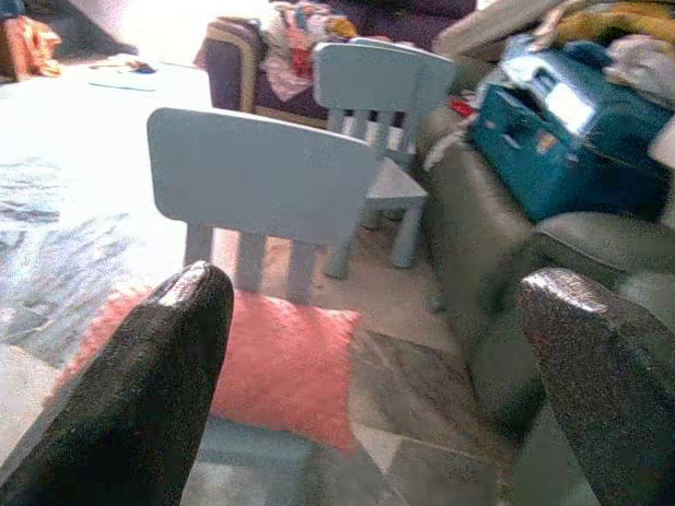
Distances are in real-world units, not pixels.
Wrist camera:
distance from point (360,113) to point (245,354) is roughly 101.0 centimeters
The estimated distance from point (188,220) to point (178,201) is 3.4 centimeters.
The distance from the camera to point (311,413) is 61.5 centimeters.
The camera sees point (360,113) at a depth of 143.0 centimeters.
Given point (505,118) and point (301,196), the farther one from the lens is point (505,118).
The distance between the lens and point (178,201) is 71.3 centimeters.
